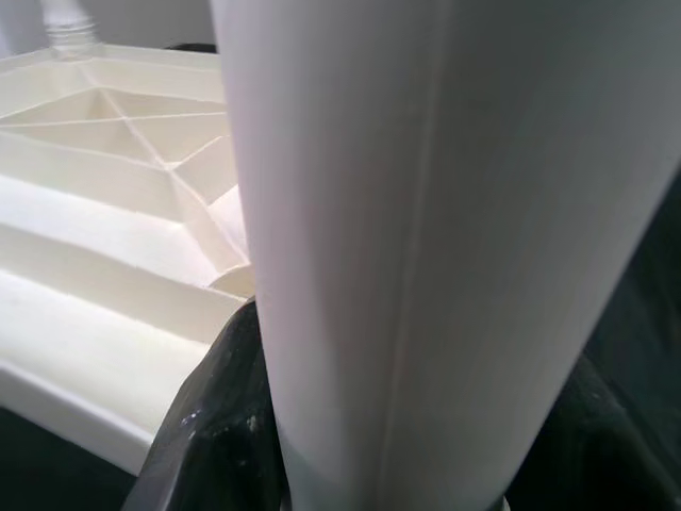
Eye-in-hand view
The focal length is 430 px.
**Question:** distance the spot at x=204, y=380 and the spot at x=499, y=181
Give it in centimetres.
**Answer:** 4.7 cm

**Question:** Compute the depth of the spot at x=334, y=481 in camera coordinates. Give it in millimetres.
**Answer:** 59 mm

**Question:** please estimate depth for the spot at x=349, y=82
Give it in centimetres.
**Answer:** 4.5 cm

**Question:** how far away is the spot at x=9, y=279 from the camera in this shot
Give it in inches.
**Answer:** 7.9 in

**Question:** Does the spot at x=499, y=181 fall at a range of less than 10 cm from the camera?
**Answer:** yes

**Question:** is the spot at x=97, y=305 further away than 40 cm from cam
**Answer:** no

